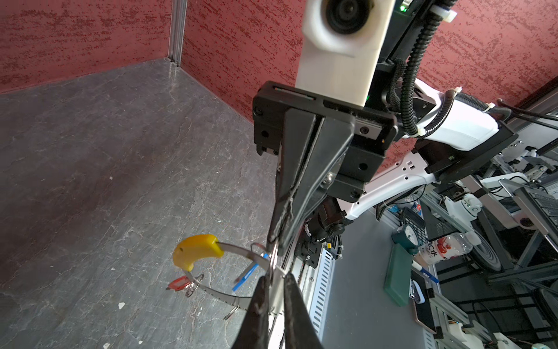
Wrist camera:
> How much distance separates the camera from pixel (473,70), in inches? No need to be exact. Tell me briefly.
The camera sees pixel (473,70) at a depth of 20in.
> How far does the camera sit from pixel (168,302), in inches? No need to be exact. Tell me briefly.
Along the camera's viewing axis, pixel (168,302) is 14in out.
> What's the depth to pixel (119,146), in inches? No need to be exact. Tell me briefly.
Seen from the camera, pixel (119,146) lies at a depth of 19in.
